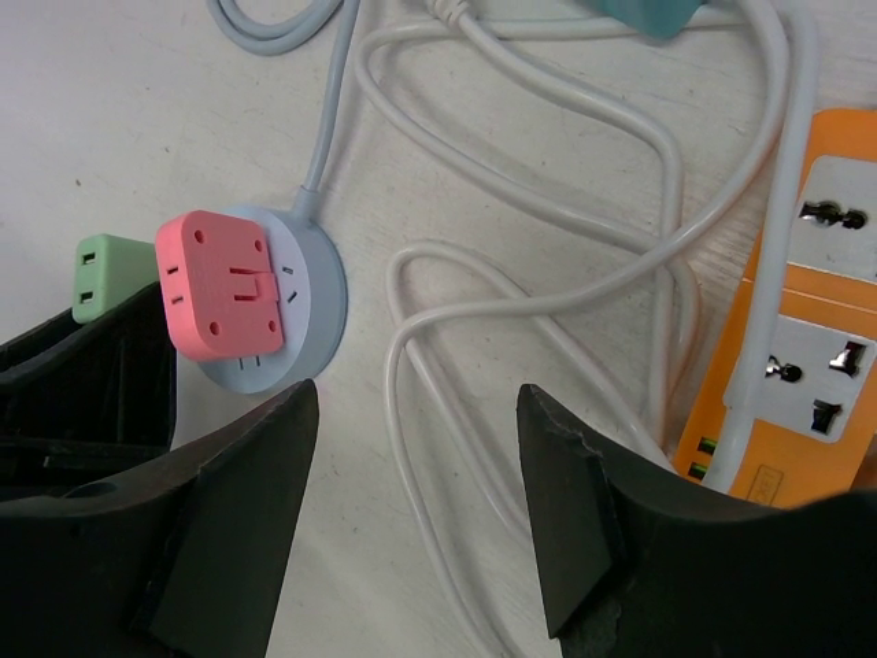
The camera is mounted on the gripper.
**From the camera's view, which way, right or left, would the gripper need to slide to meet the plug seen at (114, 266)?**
left

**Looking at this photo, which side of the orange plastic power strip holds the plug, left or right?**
left

